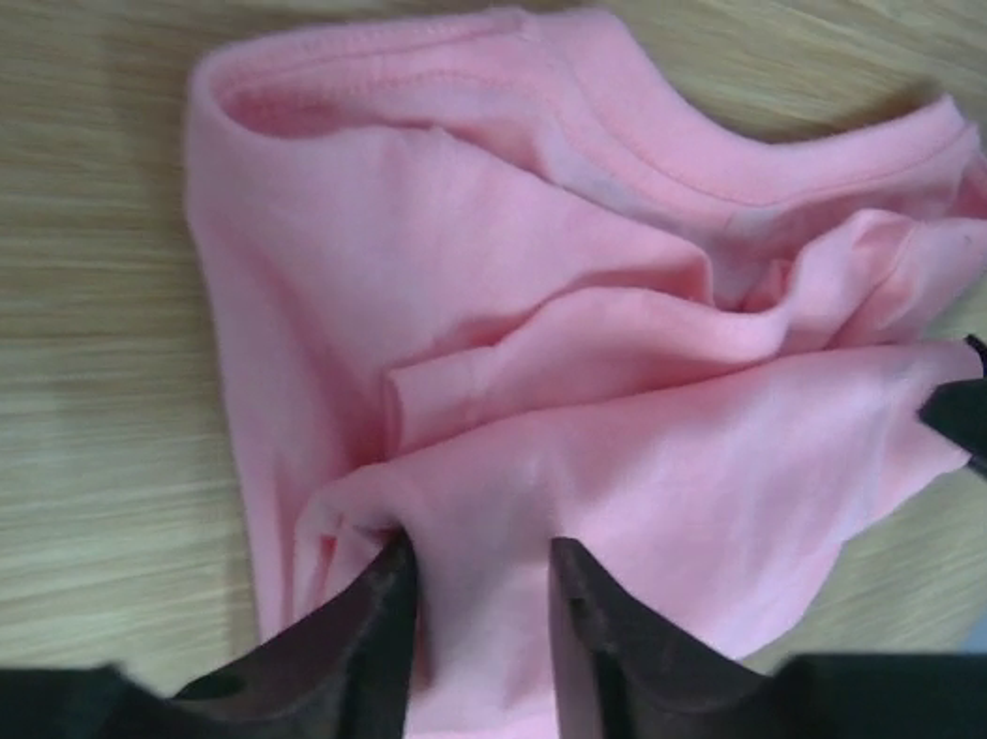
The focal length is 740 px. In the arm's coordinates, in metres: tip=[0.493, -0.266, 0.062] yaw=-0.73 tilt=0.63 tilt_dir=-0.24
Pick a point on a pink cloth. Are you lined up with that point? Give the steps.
Pink cloth: at (530, 308)
Going straight down, the gripper lands at: (488, 544)
Gap right in the picture ≈ 0.029 m
Gap up in the picture ≈ 0.034 m
Picture right, in the arm's axes = (cos(yaw), sin(yaw)) = (cos(-0.73), sin(-0.73)) = (0.745, -0.667)
Picture up, in the arm's axes = (-sin(yaw), cos(yaw)) = (0.667, 0.745)
Move = gap right × picture right + gap up × picture up = 0.029 × (0.745, -0.667) + 0.034 × (0.667, 0.745) = (0.044, 0.006) m
New position = tip + move = (0.493, -0.266) + (0.044, 0.006) = (0.537, -0.260) m
Length of the move = √(0.044² + 0.006²) = 0.044 m
Lined up (within 0.02 m)? 0.044 ≥ 0.02, so no
